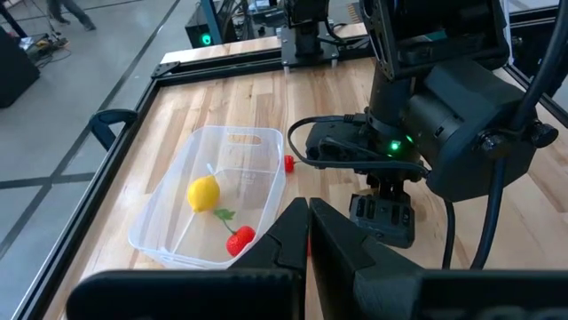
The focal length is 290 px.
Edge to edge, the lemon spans 47 mm.
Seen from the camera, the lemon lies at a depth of 418 mm.
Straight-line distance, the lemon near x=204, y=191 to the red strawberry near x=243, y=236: 92 mm.
